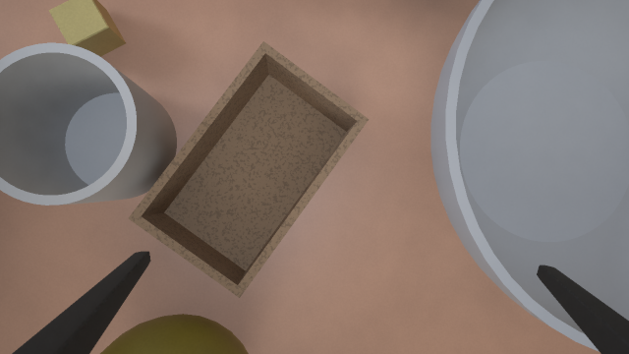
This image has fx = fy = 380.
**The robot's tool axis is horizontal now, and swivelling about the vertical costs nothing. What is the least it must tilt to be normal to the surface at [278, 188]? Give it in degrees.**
90°

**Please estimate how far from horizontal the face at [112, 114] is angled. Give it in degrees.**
0°

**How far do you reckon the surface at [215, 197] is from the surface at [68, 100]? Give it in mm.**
75 millimetres

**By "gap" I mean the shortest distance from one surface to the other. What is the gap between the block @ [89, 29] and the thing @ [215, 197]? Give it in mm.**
59 millimetres

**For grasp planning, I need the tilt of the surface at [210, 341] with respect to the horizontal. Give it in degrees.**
76°

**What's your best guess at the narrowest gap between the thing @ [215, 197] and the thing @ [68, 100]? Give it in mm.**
6 millimetres

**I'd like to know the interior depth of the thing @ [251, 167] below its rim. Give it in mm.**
28 millimetres

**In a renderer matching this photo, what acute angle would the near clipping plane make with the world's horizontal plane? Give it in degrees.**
5°

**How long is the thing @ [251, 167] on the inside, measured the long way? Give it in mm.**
81 millimetres

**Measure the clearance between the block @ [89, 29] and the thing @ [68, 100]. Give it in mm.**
14 millimetres

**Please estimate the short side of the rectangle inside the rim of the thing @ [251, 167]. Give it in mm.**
46 millimetres

